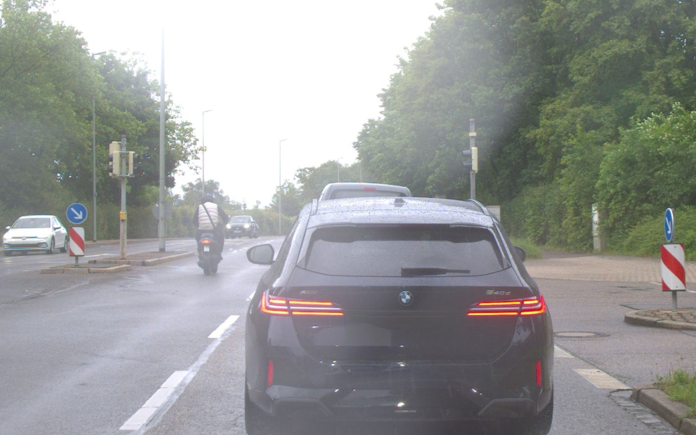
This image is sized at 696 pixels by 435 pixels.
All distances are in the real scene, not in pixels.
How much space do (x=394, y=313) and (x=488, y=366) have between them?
1.93 feet

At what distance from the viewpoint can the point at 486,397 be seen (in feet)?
24.7

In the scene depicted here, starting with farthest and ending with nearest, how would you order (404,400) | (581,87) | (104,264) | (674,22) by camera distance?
1. (581,87)
2. (674,22)
3. (104,264)
4. (404,400)

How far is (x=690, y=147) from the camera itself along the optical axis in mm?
37849

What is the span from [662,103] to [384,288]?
125 ft

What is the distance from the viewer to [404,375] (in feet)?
24.8

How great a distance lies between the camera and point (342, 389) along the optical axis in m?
7.55

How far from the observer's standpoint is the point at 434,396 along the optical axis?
24.7ft

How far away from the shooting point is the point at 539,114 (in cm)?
5317

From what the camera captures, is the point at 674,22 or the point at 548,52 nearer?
the point at 674,22

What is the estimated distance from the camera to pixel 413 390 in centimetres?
751

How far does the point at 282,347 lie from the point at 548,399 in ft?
4.79

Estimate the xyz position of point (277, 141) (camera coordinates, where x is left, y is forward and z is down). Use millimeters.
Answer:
(387, 7684, -417)

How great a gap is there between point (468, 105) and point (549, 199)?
228 inches

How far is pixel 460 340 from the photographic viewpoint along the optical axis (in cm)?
753

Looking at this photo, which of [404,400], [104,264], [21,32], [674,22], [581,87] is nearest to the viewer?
[404,400]

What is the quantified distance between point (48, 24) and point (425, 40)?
62.6ft

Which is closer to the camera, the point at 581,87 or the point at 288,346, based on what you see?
the point at 288,346

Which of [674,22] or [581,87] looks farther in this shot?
[581,87]

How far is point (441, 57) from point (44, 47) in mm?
22928

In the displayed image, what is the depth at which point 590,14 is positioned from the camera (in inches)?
1874

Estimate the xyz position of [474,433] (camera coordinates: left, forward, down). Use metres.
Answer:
(-0.68, 7.51, 1.15)

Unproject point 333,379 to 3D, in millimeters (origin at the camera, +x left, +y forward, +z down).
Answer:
(77, 7534, 866)
